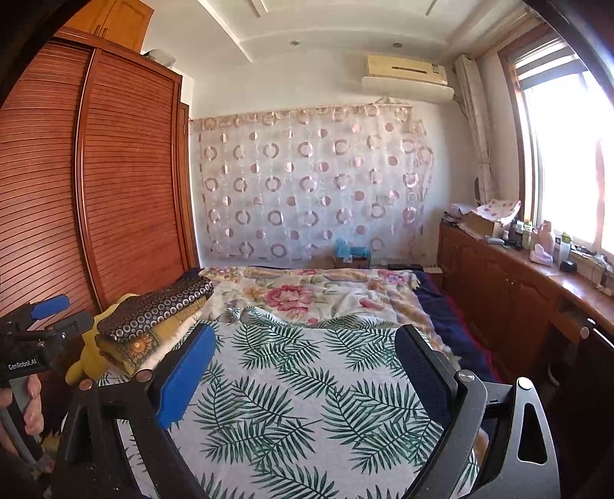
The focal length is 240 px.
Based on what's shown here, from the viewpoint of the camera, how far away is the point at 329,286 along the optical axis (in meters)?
1.37

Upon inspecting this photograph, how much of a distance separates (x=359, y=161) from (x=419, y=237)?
3.050 ft

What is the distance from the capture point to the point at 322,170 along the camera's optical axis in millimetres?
2124

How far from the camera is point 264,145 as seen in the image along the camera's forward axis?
2.11m

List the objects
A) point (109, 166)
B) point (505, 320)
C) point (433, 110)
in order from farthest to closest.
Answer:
1. point (433, 110)
2. point (505, 320)
3. point (109, 166)

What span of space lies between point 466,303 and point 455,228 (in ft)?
2.11

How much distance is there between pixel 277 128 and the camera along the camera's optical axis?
2.04m

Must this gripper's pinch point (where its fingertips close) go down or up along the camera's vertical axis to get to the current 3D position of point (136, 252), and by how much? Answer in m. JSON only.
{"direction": "up", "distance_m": 0.085}

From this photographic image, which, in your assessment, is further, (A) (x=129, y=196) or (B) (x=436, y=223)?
(B) (x=436, y=223)

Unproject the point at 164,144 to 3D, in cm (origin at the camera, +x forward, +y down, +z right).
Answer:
(107.3, -66.9, -79.1)

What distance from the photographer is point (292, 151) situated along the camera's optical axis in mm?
2095

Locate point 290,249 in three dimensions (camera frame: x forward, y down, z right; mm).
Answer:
(2406, -131, -137)

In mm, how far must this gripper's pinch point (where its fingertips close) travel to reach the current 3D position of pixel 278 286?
1258

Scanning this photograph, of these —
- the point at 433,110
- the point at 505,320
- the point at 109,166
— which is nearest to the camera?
the point at 109,166

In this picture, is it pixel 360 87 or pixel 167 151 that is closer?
pixel 167 151

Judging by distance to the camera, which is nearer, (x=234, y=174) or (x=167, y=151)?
(x=167, y=151)

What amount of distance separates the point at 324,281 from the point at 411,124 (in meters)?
1.73

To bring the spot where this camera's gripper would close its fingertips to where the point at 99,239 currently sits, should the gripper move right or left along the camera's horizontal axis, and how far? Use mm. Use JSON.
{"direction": "left", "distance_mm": 841}

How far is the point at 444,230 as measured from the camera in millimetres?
1920

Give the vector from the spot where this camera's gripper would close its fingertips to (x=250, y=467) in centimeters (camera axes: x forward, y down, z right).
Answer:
(10.7, 24.4, -7.5)

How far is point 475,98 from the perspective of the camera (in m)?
1.33

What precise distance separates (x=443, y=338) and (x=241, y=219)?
208.9cm

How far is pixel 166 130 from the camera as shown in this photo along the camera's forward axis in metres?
1.06

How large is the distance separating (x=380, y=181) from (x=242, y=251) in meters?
1.55

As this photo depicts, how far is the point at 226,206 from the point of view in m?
2.35

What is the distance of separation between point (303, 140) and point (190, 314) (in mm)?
1946

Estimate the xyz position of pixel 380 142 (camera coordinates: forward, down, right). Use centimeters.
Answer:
(195.8, -110.6, 69.8)
